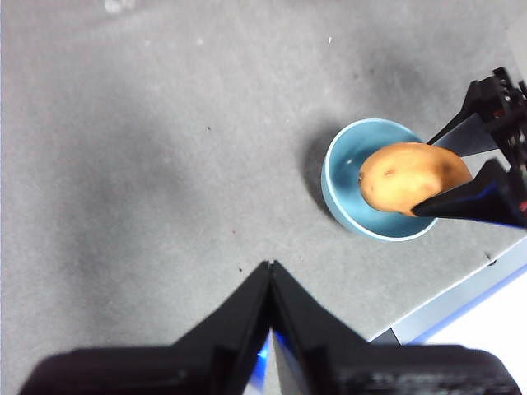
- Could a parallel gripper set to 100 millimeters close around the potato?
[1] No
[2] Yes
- [2] Yes
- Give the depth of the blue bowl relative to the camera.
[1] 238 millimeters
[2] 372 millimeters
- [2] 372 millimeters
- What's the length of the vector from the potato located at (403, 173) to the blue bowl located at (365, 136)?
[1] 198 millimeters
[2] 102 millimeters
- [2] 102 millimeters
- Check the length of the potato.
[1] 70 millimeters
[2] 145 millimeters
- [1] 70 millimeters
